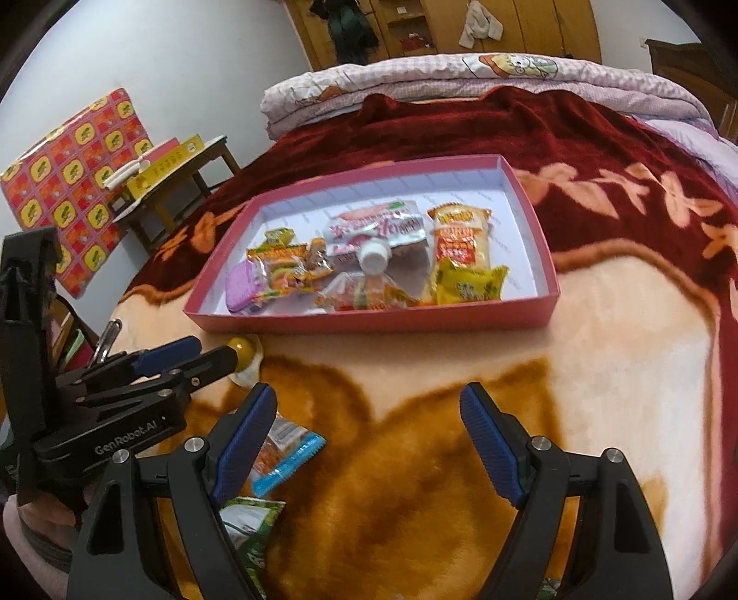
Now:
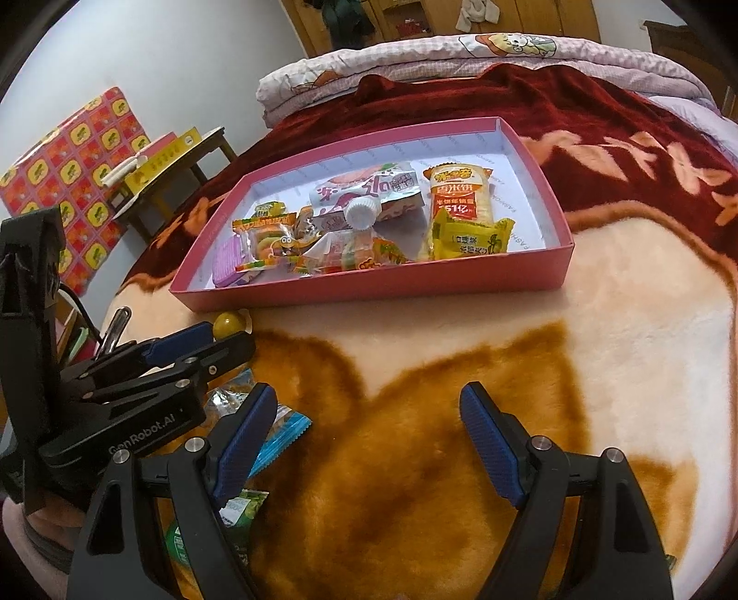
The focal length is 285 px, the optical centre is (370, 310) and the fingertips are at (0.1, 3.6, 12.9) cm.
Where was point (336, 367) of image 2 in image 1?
[346, 393]
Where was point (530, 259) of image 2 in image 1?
[520, 305]
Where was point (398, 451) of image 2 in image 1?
[400, 467]
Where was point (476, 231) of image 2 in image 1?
[474, 279]
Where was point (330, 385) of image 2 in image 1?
[340, 409]
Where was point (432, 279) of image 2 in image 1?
[434, 320]
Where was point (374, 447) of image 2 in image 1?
[380, 463]
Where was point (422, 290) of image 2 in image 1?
[424, 327]
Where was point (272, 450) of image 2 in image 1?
[290, 465]
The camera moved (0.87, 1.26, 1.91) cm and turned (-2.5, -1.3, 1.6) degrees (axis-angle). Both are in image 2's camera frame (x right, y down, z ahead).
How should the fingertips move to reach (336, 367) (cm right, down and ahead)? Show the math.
In image 1: (346, 393)
Lens distortion: small
Corrected for the turn = (346, 393) rotated by (2.5, 1.3, -1.6) degrees = (355, 380)
Parallax in x = 355 - 336 = 19 px
Pixels from centre = 355 - 370 = -15 px
Depth = (focal length · move right - pixels from centre · move ahead) / parallax = (285 · 0.87 - (-15) · 1.91) / 19 = (247.95 - (-28.65)) / 19 = 276.6 / 19 = 14.6 cm
Right of the camera = (x - centre x) · depth / focal length = (336 - 370) · 14.6 / 285 = -1.7 cm
Down from the camera = (y - centre y) · depth / focal length = (367 - 310) · 14.6 / 285 = 2.9 cm
From the fingertips = (right, down, depth) - fingertips = (-1.7, 2.9, 14.6) - (0.1, 3.6, 12.9) = (-1.8, -0.7, 1.7) cm
Is that point where the fingertips would close? no
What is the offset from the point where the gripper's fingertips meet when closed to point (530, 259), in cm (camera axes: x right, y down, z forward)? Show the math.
In image 1: (520, 305)
Lens distortion: too large to triangulate
Estimated depth ≈ 11.3 cm
Right of the camera ≈ 7.3 cm
Down from the camera ≈ -2.3 cm
From the fingertips = (right, down, depth) - fingertips = (7.3, -2.3, 11.3) - (0.1, 3.6, 12.9) = (7.2, -5.9, -1.6) cm
Is that point where the fingertips would close? no
